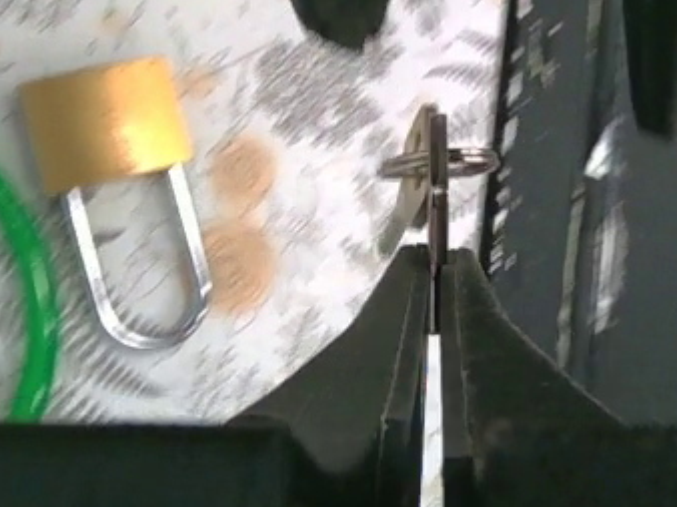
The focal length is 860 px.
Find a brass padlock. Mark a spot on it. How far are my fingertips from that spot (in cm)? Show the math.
Where the fingertips would meet: at (436, 260), depth ≈ 14.9 cm
Brass padlock: at (105, 117), depth ≈ 33.6 cm
Forward = object depth - fingertip depth = 33.6 - 14.9 = 18.7 cm
Right of the fingertips ≈ -13.2 cm
Down from the fingertips ≈ -3.2 cm
Total distance = sqrt(forward^2 + right^2 + down^2) = sqrt(18.7^2 + (-13.2)^2 + (-3.2)^2) = 23.1 cm
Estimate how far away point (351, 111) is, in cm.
39.6
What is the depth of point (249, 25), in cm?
38.3
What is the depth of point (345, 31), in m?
0.128
